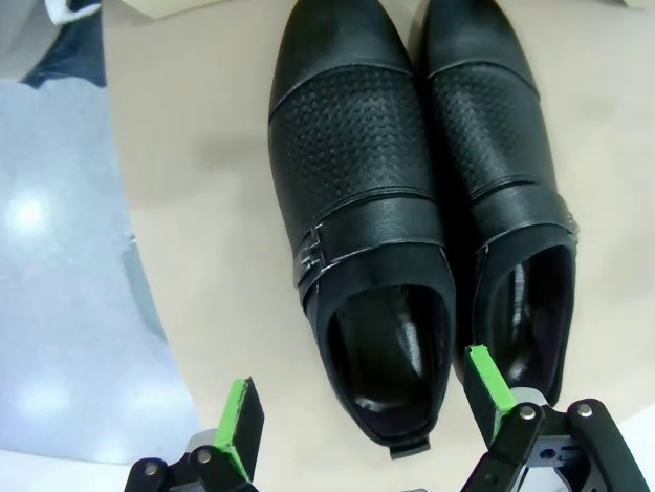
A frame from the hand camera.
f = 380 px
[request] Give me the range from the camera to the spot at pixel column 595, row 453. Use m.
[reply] Depth: 0.069 meters.
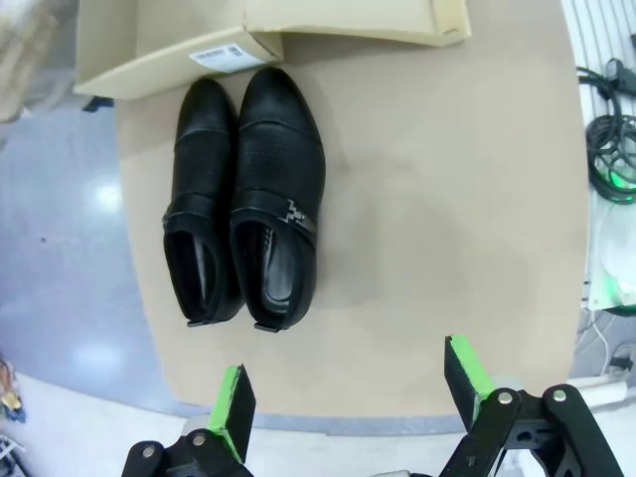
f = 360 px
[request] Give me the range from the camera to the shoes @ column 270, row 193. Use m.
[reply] Depth: 0.339 meters.
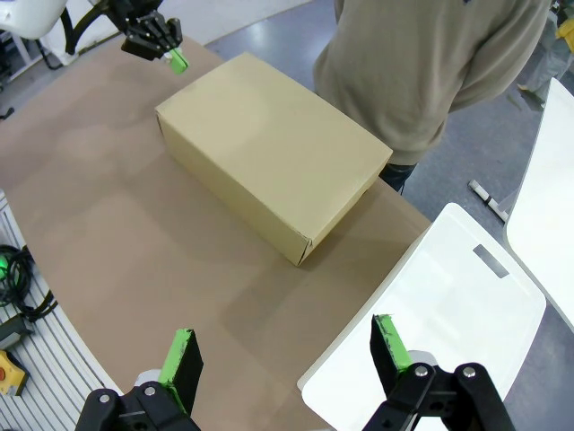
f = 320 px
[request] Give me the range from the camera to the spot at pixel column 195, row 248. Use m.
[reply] Depth: 0.521 meters.
